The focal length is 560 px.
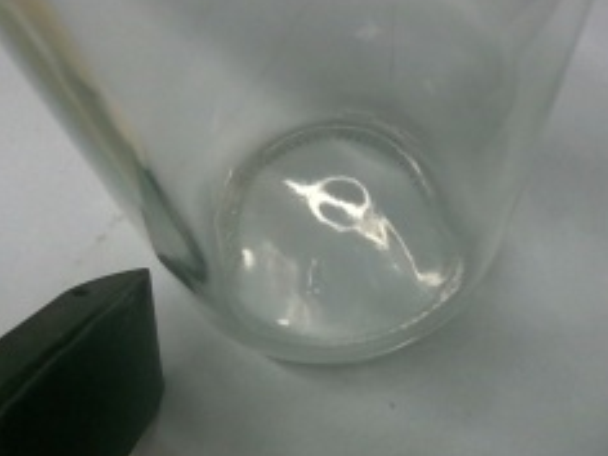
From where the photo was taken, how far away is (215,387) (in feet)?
0.33

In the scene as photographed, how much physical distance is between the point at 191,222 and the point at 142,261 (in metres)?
0.01

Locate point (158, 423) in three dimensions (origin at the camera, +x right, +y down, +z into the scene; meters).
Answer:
(-0.024, 0.033, 0.098)

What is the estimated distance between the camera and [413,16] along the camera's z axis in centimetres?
13.2

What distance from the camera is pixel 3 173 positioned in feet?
0.42

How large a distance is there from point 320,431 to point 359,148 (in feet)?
0.19

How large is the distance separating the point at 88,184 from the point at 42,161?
1.5cm

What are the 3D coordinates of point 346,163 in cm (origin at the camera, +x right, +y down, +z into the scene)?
(0.9, -1.4, 12.0)

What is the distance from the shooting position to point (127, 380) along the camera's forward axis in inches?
2.97

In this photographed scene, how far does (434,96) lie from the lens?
0.376 feet

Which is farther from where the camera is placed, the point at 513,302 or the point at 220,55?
the point at 220,55

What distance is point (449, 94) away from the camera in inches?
4.51

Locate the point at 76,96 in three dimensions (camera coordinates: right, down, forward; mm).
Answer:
(-46, -27, 123)

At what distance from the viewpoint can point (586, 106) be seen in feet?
0.40

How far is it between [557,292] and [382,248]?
3.5cm

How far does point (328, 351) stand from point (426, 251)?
0.090ft

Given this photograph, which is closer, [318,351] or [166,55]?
[318,351]

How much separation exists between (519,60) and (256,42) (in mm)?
62

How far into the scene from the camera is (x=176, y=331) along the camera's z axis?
0.347ft

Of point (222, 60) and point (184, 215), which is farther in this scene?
point (222, 60)

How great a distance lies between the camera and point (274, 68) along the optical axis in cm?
13.5
